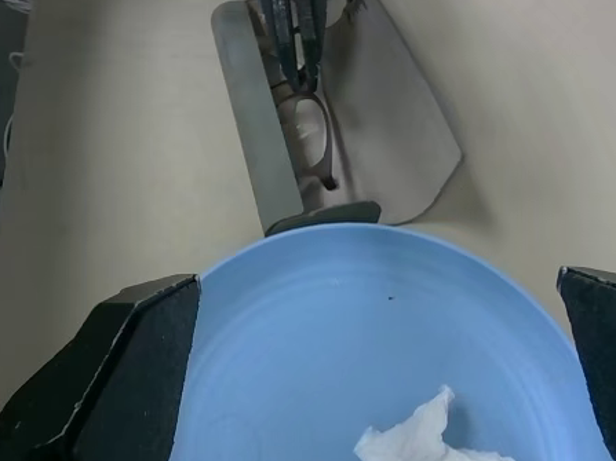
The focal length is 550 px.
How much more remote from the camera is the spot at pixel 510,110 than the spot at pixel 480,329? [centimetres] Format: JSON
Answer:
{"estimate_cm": 7.9}
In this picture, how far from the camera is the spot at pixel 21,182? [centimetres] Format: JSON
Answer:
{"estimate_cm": 26.4}
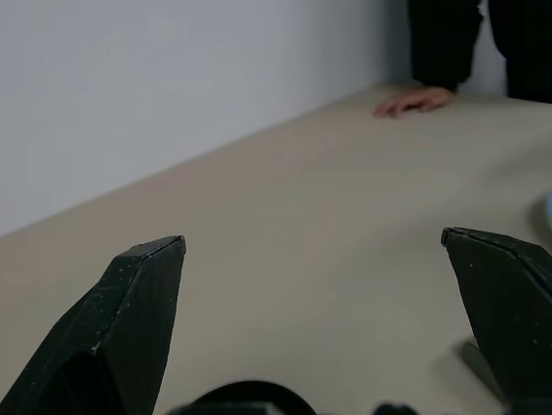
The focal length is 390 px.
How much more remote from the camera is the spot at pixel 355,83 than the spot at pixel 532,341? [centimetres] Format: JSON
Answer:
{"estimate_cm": 83.0}
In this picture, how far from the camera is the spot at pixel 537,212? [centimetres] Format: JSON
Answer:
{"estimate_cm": 41.4}
